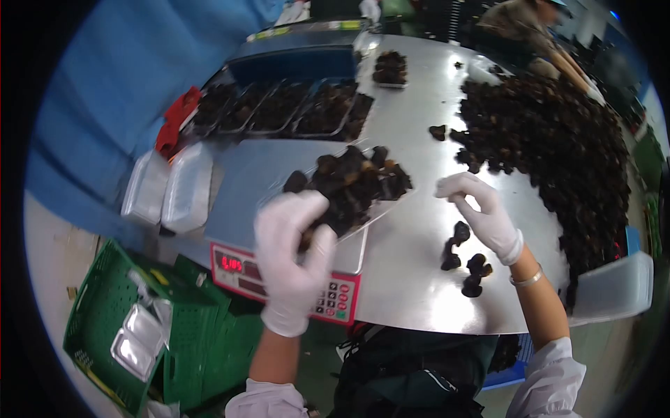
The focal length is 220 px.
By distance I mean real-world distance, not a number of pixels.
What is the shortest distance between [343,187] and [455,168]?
0.994ft

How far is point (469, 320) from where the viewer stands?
12.84 inches

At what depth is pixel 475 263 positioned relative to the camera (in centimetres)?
36.1

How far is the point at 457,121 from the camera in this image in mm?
492

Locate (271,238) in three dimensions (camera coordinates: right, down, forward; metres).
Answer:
(-0.071, 0.023, 0.184)

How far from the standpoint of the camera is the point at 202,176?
46.7 cm

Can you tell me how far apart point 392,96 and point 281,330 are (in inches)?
24.80

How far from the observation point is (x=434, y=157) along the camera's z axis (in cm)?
46.4

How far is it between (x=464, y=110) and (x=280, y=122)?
0.512 meters

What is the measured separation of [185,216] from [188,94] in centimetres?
65.8

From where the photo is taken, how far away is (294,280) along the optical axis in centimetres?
18.8

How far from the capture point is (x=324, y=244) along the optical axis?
19.8cm

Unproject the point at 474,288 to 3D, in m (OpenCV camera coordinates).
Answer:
(0.238, 0.147, 0.345)

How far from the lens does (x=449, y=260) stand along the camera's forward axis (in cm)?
37.3

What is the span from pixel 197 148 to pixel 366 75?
1.887ft

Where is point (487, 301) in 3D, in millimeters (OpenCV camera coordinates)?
(267, 174, 331)

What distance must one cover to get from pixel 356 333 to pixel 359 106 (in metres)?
0.672

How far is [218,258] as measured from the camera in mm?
360
